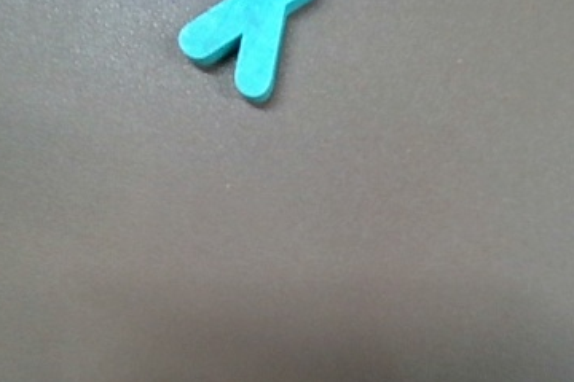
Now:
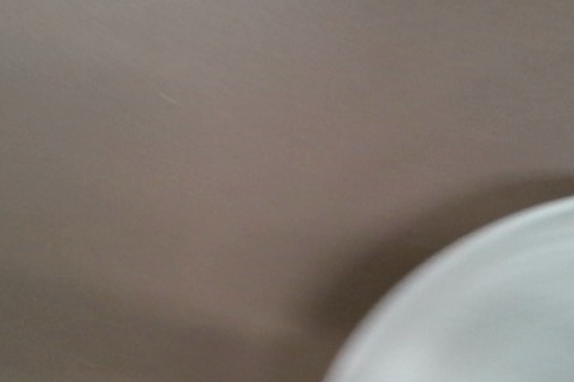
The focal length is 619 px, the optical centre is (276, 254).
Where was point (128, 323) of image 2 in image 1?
out of view
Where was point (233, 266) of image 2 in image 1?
out of view
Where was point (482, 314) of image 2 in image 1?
out of view
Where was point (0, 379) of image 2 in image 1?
out of view
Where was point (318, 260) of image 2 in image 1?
out of view
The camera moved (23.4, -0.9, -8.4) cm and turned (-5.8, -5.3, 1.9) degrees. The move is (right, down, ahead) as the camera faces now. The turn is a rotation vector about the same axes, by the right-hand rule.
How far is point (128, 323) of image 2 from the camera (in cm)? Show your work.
Match in image 1: out of view, so can't triangulate
Depth by eye ≈ 22.0 cm
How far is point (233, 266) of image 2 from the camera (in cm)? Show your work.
Match in image 1: out of view, so can't triangulate
Depth by eye ≈ 21.0 cm
